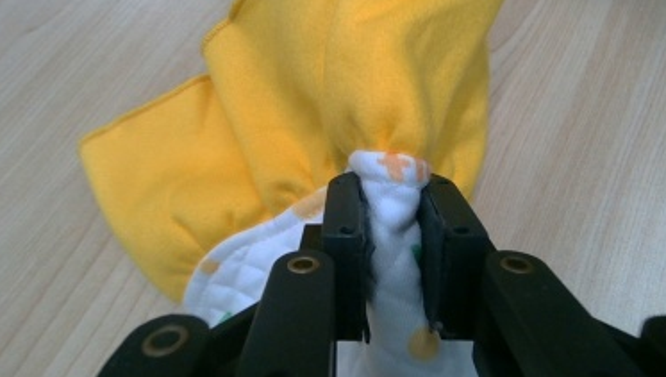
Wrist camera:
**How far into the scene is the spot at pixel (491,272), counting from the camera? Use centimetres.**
~6.9 cm.

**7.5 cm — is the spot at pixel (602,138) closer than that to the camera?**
No.

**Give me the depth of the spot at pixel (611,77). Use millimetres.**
~183 mm.

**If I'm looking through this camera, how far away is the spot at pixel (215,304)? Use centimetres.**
~12.6 cm.

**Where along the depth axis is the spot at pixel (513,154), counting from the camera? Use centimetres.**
~17.7 cm.

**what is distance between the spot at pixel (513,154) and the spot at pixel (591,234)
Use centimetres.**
~4.8 cm.

